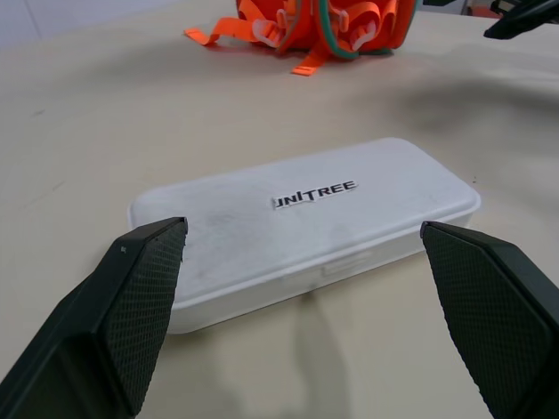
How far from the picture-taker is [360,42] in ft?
1.303

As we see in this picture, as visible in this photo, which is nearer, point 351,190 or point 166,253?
point 166,253

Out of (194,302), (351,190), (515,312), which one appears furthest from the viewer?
(351,190)

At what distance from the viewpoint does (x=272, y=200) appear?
166 mm

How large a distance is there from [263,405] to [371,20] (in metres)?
0.393

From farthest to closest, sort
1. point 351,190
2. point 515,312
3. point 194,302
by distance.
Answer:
point 351,190 → point 194,302 → point 515,312

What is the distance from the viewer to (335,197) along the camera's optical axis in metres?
0.168

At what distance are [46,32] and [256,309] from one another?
594mm

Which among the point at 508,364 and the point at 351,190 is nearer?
the point at 508,364

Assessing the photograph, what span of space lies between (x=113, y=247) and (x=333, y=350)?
0.111 metres

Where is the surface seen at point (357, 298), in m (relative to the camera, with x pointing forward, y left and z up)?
(0.170, -0.038, -0.043)

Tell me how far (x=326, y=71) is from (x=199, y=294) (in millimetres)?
344

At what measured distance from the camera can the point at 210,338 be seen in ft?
0.507

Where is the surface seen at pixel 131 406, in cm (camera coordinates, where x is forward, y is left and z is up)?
(6.6, 2.8, -3.8)

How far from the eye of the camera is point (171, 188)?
0.174 m

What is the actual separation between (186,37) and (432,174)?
45.9 centimetres

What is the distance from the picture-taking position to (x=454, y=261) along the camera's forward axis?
8.6 cm

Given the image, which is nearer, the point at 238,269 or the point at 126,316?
the point at 126,316

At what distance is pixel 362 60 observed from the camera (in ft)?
1.423

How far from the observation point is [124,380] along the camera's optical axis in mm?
64

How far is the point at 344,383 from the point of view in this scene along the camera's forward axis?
0.142m

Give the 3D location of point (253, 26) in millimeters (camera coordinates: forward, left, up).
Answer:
(422, 32, 222)

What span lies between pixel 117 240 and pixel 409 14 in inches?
16.82
